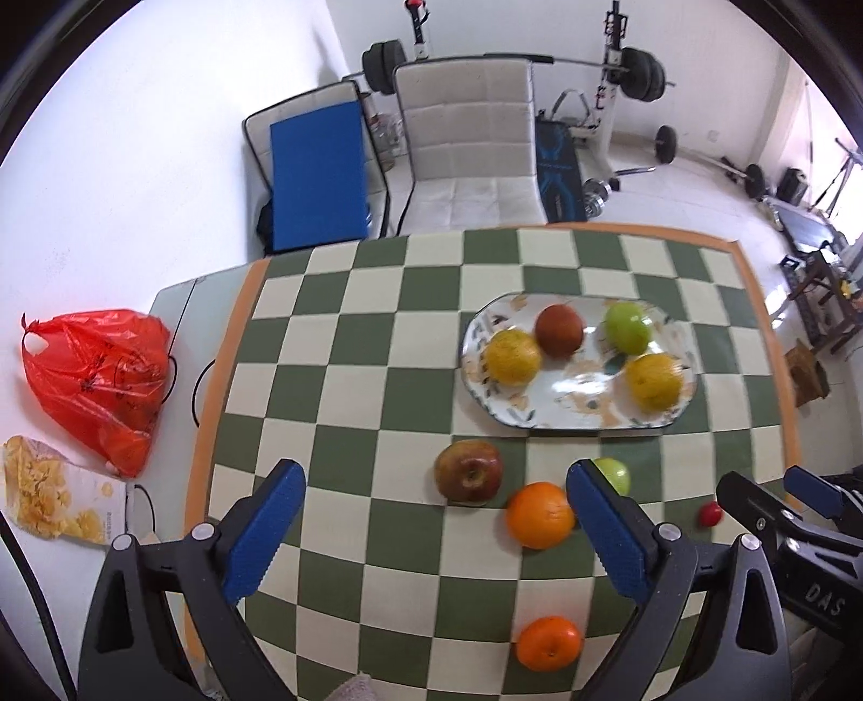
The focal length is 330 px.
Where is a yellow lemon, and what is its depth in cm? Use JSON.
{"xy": [513, 358], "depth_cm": 30.5}
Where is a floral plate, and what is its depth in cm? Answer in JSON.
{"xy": [582, 392], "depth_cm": 33.3}
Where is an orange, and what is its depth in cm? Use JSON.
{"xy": [540, 519], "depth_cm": 25.5}
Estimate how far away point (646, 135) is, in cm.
153.0
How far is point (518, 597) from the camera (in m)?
0.267
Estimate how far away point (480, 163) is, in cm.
91.4
